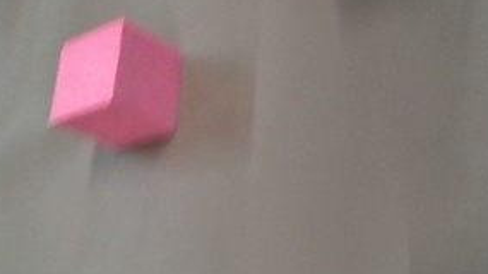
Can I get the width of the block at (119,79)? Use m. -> 0.078 m.
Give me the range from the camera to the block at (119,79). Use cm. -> 39.8 cm.
